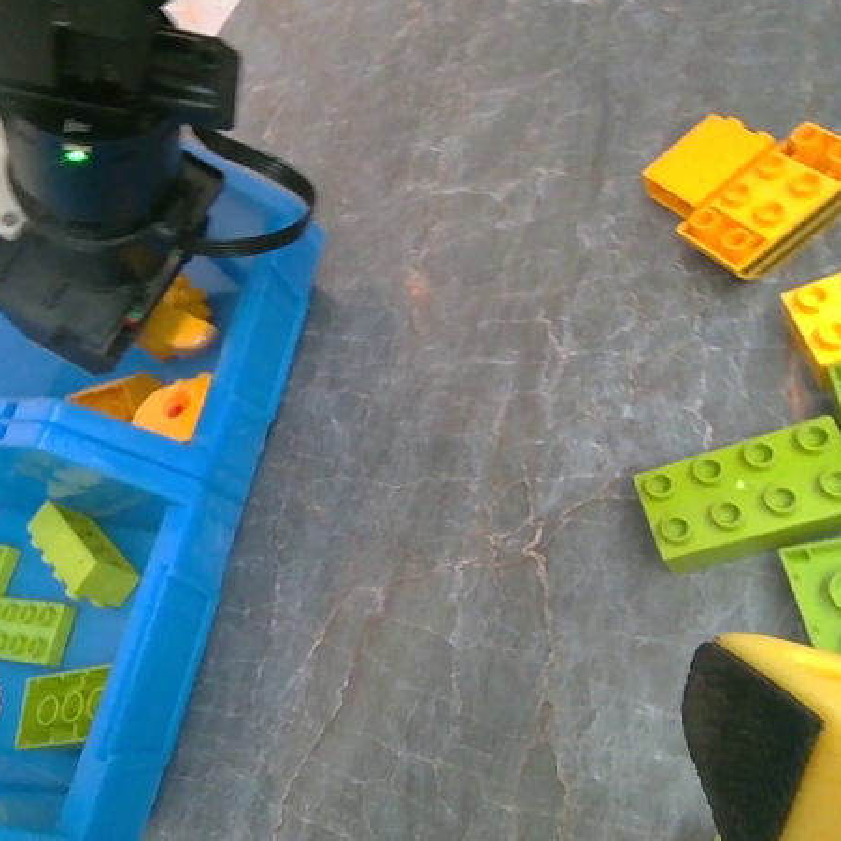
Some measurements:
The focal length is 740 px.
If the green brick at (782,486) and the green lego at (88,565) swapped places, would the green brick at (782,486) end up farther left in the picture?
yes

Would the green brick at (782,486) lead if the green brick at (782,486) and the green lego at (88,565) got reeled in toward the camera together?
yes

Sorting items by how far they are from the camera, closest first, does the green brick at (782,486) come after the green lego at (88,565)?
no

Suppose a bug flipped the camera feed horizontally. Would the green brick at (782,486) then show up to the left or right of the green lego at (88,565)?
left

